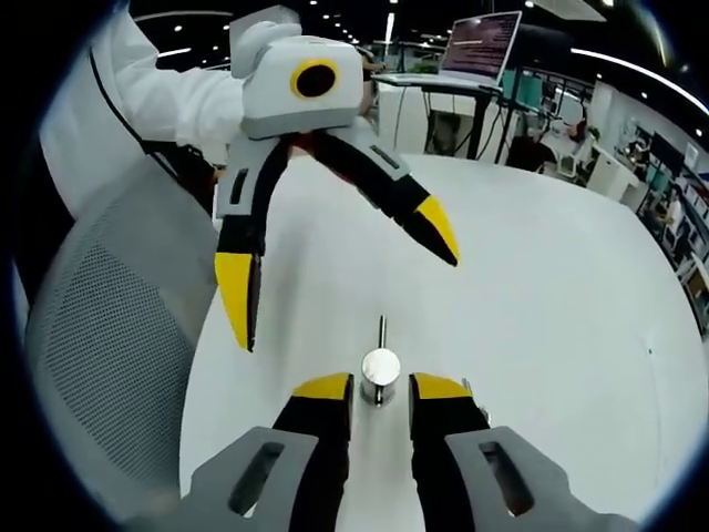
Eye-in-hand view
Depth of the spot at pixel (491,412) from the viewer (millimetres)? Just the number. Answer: 140
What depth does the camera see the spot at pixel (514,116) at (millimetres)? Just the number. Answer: 1330
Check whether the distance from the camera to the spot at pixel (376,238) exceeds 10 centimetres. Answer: yes
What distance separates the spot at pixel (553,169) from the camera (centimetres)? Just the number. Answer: 161.8
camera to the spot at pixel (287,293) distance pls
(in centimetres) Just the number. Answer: 21.3
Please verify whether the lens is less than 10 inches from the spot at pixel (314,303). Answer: yes
